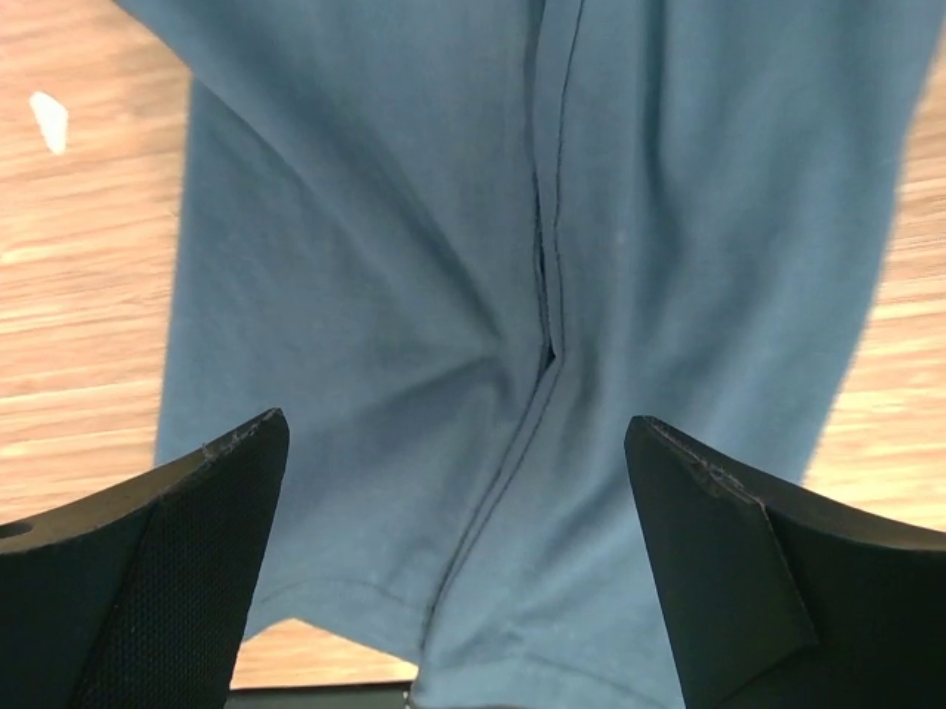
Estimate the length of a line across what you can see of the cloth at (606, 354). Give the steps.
Actual span ≈ 21.6 cm
Opposite edges: (169, 354), (850, 354)
Span in pixels = 850 − 169 = 681 px
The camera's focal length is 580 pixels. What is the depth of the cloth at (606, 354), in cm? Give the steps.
Distance = focal length × actual span / span in pixels = 580 × 21.6 / 681 = 18.4 cm
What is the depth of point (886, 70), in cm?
14.9
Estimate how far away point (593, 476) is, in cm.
19.3
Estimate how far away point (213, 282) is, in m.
0.183
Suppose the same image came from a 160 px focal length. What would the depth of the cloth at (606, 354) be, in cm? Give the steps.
Distance = focal length × actual span / span in pixels = 160 × 21.6 / 681 = 5.1 cm
